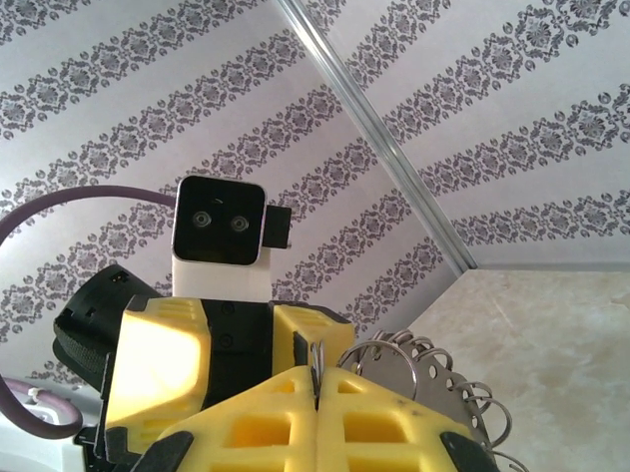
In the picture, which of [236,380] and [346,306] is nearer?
[236,380]

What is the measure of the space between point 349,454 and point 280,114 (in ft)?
2.624

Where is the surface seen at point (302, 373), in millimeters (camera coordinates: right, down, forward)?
(-3, 30, 85)

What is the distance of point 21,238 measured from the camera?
654mm

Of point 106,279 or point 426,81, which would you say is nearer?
point 106,279

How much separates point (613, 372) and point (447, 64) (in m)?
0.478

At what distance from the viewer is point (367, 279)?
839mm

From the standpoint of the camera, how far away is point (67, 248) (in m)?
0.673

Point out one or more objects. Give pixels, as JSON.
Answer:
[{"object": "keyring", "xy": [426, 380]}]

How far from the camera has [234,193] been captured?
0.642 ft

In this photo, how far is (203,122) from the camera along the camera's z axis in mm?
756

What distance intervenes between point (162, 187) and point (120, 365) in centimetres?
66.4

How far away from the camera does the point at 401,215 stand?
2.860 ft

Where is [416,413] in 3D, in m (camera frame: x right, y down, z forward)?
(0.018, 0.031, 0.069)

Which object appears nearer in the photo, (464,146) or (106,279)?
(106,279)

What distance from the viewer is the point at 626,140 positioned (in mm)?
475

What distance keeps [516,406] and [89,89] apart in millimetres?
827

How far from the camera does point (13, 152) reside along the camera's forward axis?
0.657 m
